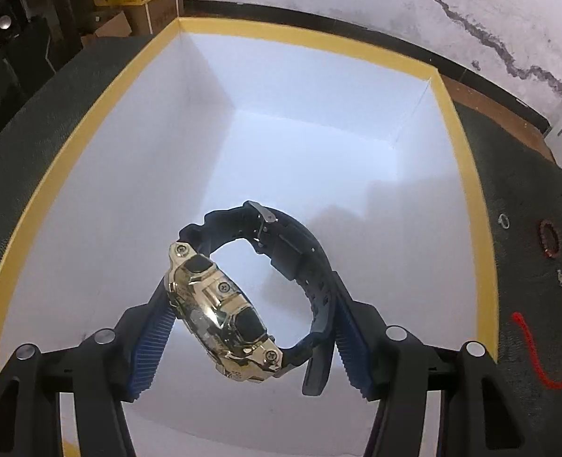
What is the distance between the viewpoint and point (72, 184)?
0.132m

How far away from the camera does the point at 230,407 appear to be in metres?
0.167

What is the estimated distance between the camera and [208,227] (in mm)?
104

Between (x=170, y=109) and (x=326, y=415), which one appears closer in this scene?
(x=326, y=415)

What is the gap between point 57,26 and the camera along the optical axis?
535 mm

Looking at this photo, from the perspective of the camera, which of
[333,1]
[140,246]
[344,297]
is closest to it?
[344,297]

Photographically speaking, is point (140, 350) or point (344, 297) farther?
point (344, 297)

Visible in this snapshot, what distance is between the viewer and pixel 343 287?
0.339ft

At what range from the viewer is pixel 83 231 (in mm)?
154

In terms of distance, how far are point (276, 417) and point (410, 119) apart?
0.923 ft

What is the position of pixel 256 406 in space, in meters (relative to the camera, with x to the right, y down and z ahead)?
(-0.013, 0.123, 0.170)

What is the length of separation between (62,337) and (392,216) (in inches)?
11.12

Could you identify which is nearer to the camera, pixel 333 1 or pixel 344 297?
pixel 344 297

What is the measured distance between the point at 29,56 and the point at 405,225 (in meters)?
1.042

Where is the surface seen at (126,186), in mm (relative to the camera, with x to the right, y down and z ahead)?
(-120, -32, 199)

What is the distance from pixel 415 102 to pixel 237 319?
25.6cm

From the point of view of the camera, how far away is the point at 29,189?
0.214 m

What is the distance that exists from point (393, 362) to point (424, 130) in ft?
0.705

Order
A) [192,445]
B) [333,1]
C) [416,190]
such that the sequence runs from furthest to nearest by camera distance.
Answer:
[333,1] → [416,190] → [192,445]

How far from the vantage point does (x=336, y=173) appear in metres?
0.264

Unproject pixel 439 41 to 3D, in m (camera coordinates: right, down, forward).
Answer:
(0.891, -0.955, 1.124)

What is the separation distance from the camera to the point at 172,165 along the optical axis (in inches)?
9.63

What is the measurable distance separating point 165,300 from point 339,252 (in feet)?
0.531
